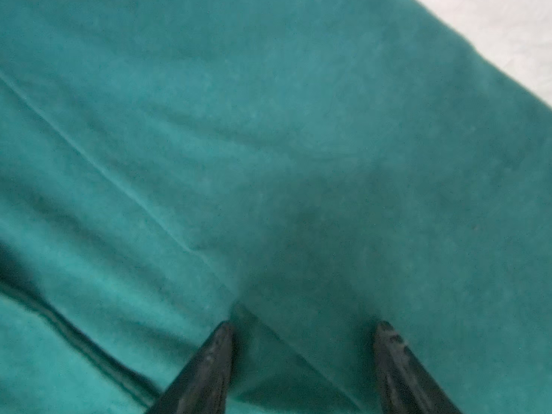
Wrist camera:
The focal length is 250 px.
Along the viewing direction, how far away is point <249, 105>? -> 3.9 inches
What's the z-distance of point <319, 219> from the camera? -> 4.0 inches
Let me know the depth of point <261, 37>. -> 3.8 inches
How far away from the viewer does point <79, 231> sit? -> 4.1 inches
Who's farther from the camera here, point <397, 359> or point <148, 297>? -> Point <148, 297>
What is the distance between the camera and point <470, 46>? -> 3.5 inches
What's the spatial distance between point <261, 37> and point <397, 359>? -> 4.5 inches
